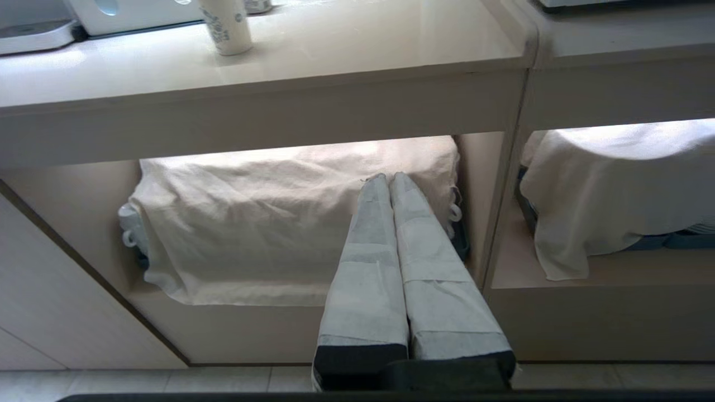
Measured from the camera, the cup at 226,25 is 49.7 centimetres away.
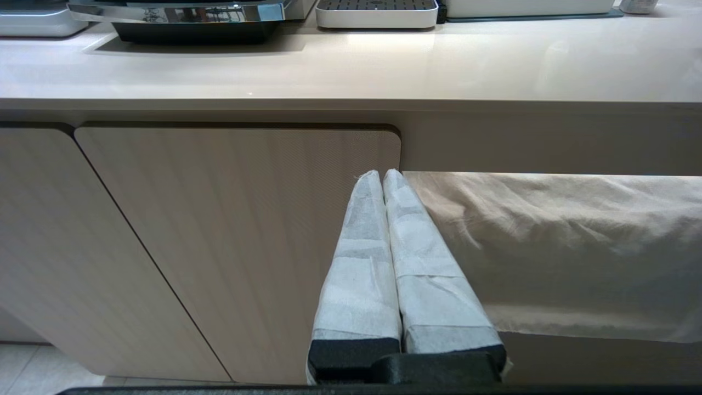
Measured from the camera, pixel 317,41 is 52.4 centimetres away.
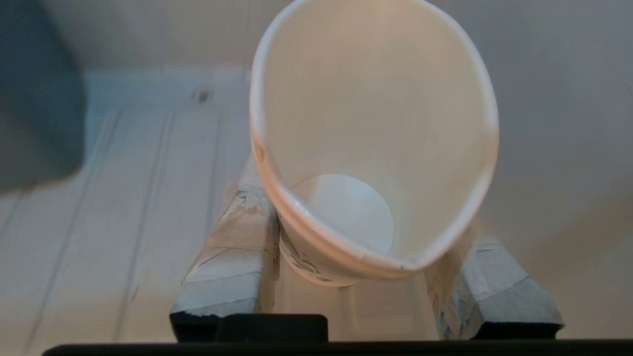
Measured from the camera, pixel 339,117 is 14.6 centimetres away.
